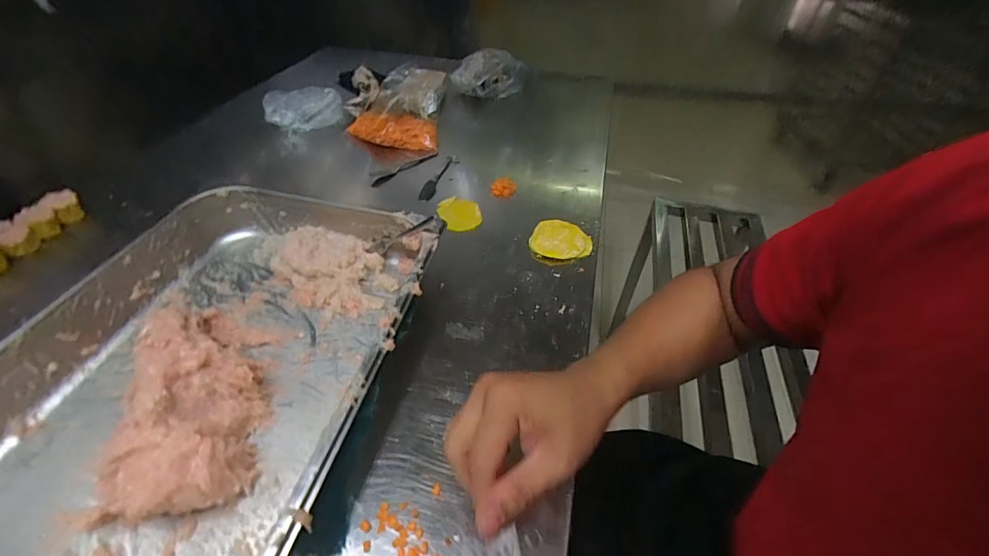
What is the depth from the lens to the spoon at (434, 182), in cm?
71.2
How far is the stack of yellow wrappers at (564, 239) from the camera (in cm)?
60.7
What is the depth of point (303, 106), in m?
0.766
